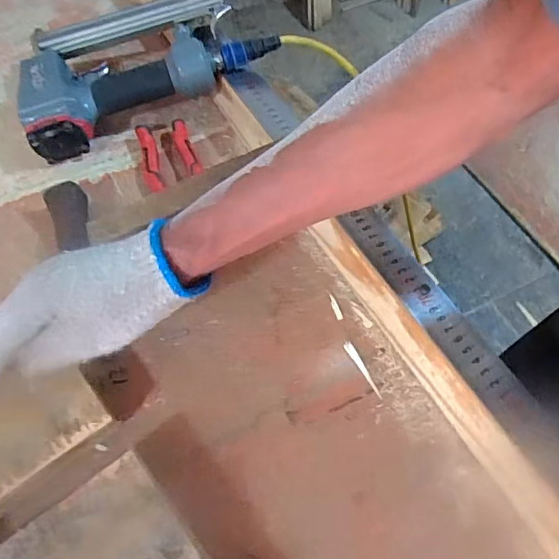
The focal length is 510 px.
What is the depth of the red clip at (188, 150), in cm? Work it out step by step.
Edges: (175, 120), (196, 174)
True size ≈ 6.2 cm
Size in the image = √((196 - 175)² + (174 - 120)²) = 58 px
Depth = focal length × true size / size in the image = 510 × 6.2 / 58 = 54.5 cm
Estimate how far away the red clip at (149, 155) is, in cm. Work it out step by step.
Edges: (143, 126), (157, 192)
True size ≈ 6.9 cm
Size in the image = √((157 - 143)² + (192 - 126)²) = 67 px
Depth = focal length × true size / size in the image = 510 × 6.9 / 67 = 52.5 cm
